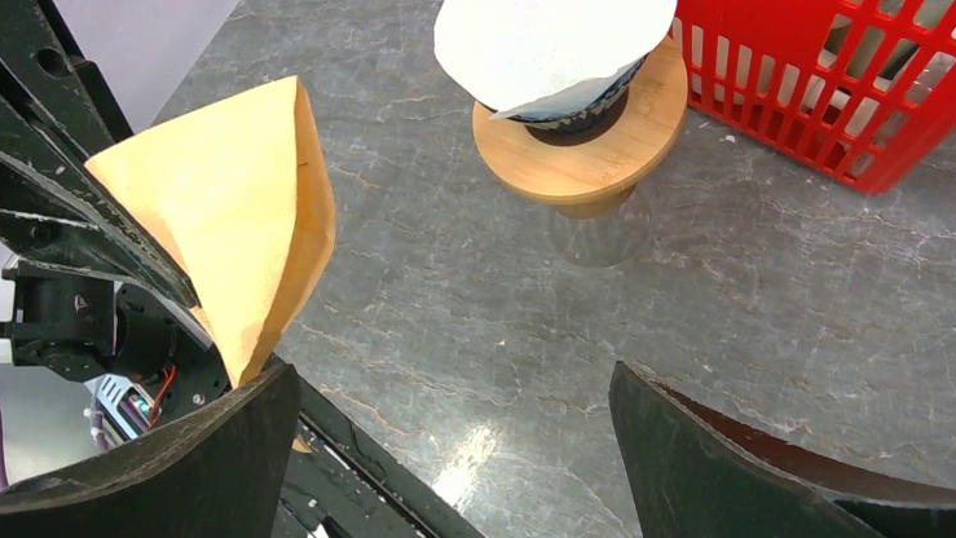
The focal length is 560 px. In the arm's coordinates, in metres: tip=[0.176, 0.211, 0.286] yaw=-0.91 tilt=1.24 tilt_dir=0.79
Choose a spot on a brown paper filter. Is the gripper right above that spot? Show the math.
Brown paper filter: at (217, 177)
Where the gripper would land: (596, 455)
Gap right in the picture ≈ -0.036 m
Gap up in the picture ≈ 0.038 m
Picture right, in the arm's axes = (cos(yaw), sin(yaw)) = (cos(-0.91), sin(-0.91)) = (0.614, -0.790)
Picture up, in the arm's axes = (-sin(yaw), cos(yaw)) = (0.790, 0.614)
Move = gap right · picture right + gap up · picture up = -0.036 · (0.614, -0.790) + 0.038 · (0.790, 0.614) = (0.008, 0.052) m
New position = tip + move = (0.176, 0.211) + (0.008, 0.052) = (0.184, 0.263) m
Distance to move = √(0.008² + 0.052²) = 0.053 m
Lined up (within 0.02 m)? 0.053 ≥ 0.02, so no
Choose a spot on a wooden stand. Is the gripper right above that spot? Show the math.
Wooden stand: at (578, 171)
Where the gripper would land: (596, 455)
Gap right in the picture ≈ 0.024 m (measured in the arm's xy plane; from this camera angle, the point appears left of the landing spot)
Gap up in the picture ≈ 0.136 m
Picture right, in the arm's axes = (cos(yaw), sin(yaw)) = (cos(-0.91), sin(-0.91)) = (0.614, -0.790)
Picture up, in the arm's axes = (-sin(yaw), cos(yaw)) = (0.790, 0.614)
Move = gap right · picture right + gap up · picture up = 0.024 · (0.614, -0.790) + 0.136 · (0.790, 0.614) = (0.122, 0.065) m
New position = tip + move = (0.176, 0.211) + (0.122, 0.065) = (0.298, 0.276) m
Distance to move = √(0.122² + 0.065²) = 0.138 m
Lined up (within 0.02 m)? 0.138 ≥ 0.02, so no
